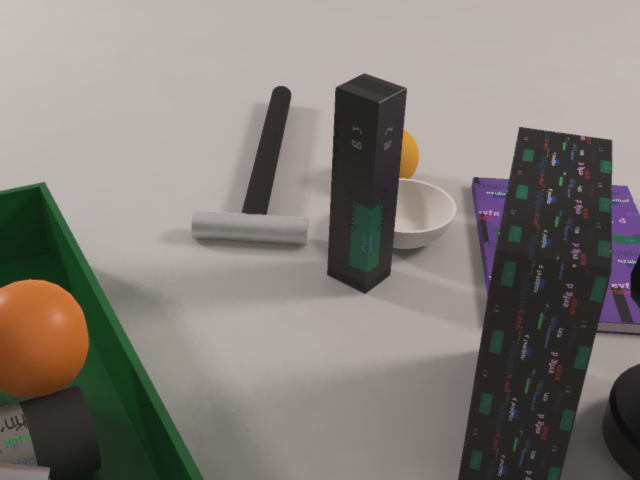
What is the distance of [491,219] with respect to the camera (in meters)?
0.935

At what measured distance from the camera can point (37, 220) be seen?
855mm

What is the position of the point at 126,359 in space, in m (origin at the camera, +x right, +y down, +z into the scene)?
(-0.135, 0.083, 0.659)

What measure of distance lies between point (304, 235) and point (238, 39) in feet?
1.770

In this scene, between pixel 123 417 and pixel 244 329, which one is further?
pixel 244 329

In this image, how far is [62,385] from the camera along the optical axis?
0.630 m

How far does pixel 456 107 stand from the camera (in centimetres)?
117.7

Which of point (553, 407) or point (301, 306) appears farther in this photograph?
point (301, 306)

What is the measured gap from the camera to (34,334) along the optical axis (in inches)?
23.74

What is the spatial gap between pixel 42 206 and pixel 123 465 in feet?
0.943

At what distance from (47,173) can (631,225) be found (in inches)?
23.87

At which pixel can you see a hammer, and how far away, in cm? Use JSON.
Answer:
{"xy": [258, 192], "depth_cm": 93.9}

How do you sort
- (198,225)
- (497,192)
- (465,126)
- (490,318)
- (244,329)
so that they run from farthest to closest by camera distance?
(465,126) → (497,192) → (198,225) → (244,329) → (490,318)

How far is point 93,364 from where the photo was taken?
751mm

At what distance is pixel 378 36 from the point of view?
1368 mm

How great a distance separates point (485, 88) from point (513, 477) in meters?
0.702

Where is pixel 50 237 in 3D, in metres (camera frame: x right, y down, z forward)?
(-0.243, -0.002, 0.849)

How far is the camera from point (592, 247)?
1.785ft
